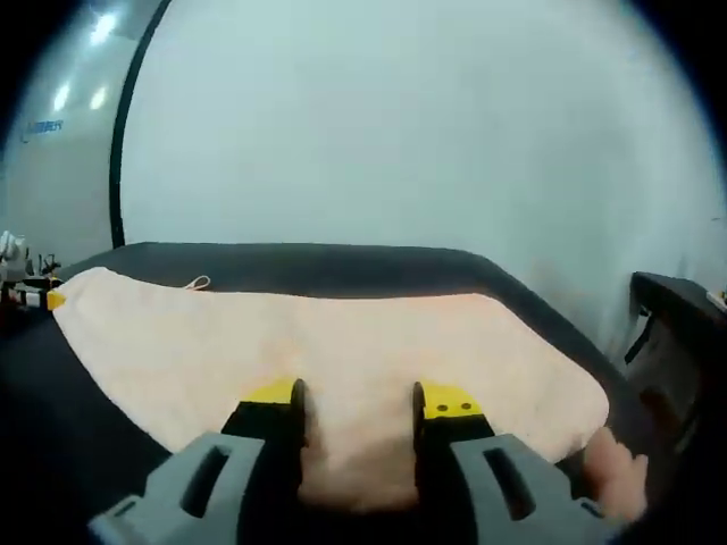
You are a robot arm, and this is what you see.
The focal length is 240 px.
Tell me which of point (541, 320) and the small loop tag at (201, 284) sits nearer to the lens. point (541, 320)
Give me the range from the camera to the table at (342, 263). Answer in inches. 14.0
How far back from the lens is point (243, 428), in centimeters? 6.2
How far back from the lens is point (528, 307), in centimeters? 21.6
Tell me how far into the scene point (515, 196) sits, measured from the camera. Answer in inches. 16.5
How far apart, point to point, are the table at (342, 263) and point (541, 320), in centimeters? 27.4
